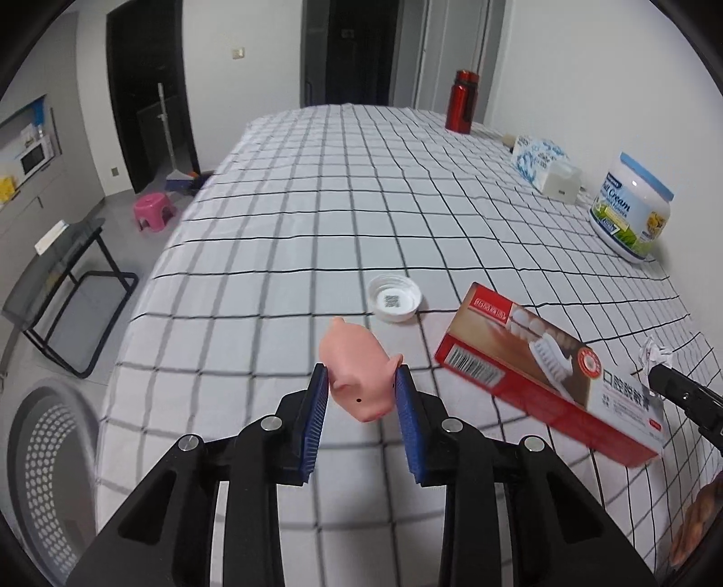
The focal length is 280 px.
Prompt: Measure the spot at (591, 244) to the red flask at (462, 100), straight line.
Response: approx. 49.7 cm

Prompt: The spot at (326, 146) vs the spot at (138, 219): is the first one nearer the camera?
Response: yes

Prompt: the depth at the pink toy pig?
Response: approx. 11.0 cm

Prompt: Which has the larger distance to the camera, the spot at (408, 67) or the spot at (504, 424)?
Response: the spot at (408, 67)

